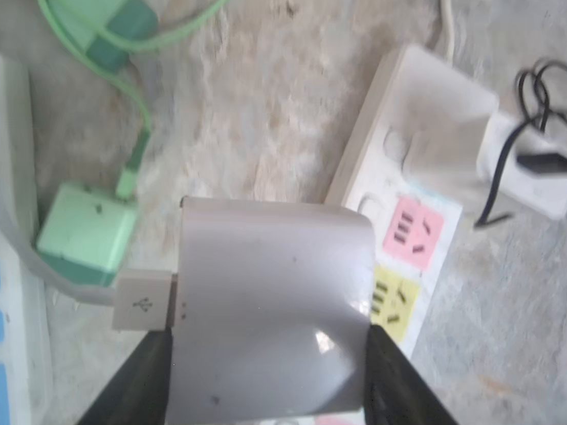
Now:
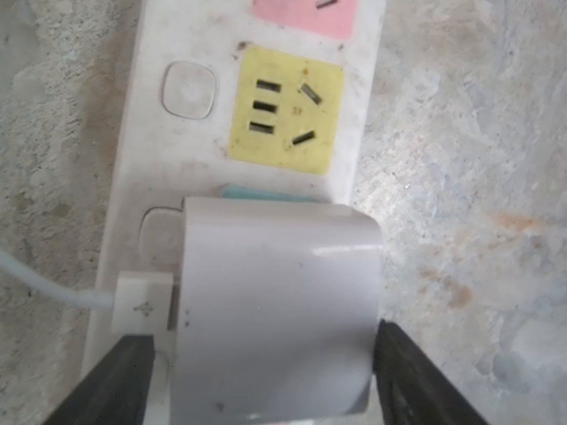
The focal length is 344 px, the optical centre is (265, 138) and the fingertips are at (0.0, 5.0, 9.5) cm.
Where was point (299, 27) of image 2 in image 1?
[402, 259]
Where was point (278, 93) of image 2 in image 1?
[385, 292]
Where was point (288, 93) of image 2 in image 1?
[391, 293]
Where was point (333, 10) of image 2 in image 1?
[420, 254]
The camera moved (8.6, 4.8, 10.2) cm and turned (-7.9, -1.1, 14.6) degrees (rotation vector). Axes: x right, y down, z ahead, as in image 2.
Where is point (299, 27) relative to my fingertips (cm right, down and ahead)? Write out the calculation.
Match in image 1: (402, 259)
Lens distortion: small, but non-square pixels can throw off triangulation
Depth by eye ~ 10.7 cm
Right of the camera ~ 1.1 cm
Down from the camera ~ -3.3 cm
Offset = (right, down, depth) - fingertips = (1.1, -3.3, 10.7) - (0.0, 5.0, 9.5) = (1.1, -8.3, 1.2) cm
Is that point where the fingertips would close? no
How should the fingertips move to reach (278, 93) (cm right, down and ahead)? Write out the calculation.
Match in image 1: (385, 292)
Lens distortion: small
Without the rotation = (385, 292) rotated by (7.9, 1.1, -14.6) degrees = (415, 205)
Shift in x = 415 - 278 = 137 px
Pixels from centre = 415 - 265 = 150 px
Depth = (focal length * move right - pixels from centre * move ahead) / shift = (344 * 8.6 - 150 * 10.2) / 137 = (2958.4 - 1530) / 137 = 1428.4 / 137 = 10.4 cm
Right of the camera = (x - centre x) * depth / focal length = (278 - 265) * 10.4 / 344 = 0.4 cm
Down from the camera = (y - centre y) * depth / focal length = (93 - 138) * 10.4 / 344 = -1.4 cm
Offset = (right, down, depth) - fingertips = (0.4, -1.4, 10.4) - (0.0, 5.0, 9.5) = (0.4, -6.4, 0.9) cm
Is that point where the fingertips would close? no
